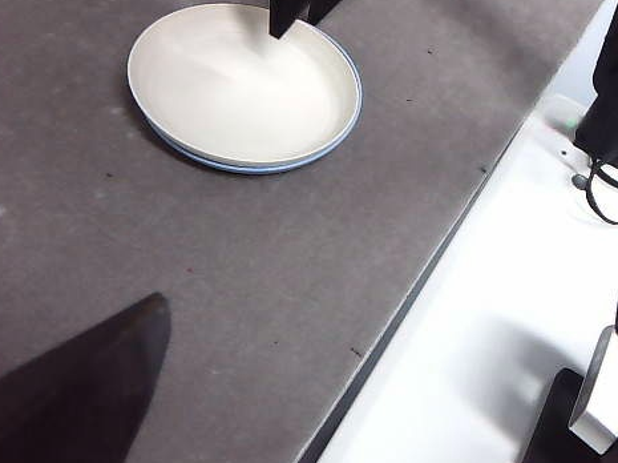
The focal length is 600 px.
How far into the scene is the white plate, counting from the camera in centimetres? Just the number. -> 56.2
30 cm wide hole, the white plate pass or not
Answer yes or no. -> yes
